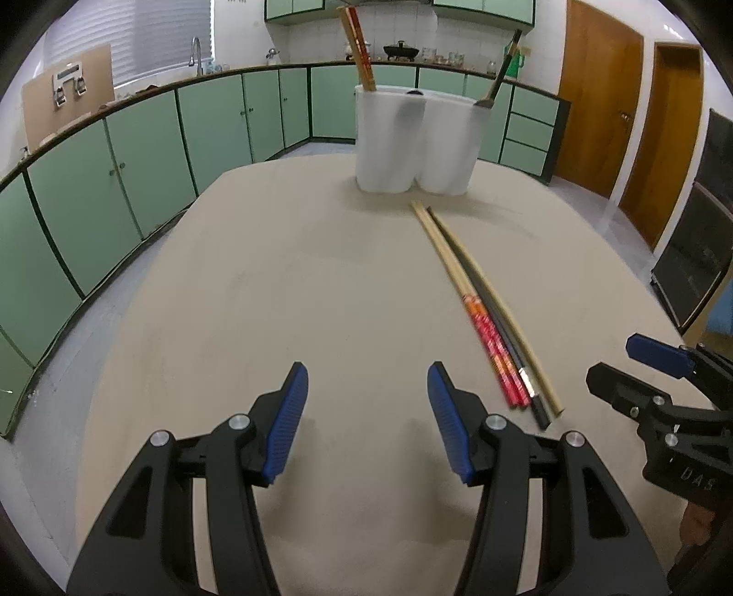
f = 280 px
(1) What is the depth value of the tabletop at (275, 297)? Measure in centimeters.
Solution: 18.9
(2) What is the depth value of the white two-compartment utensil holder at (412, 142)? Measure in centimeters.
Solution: 25.8
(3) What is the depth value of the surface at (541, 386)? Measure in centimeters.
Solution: 14.3
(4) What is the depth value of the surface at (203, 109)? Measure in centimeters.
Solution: 106.7
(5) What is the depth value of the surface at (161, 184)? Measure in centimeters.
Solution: 103.6
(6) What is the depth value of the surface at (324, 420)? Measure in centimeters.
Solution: 13.1
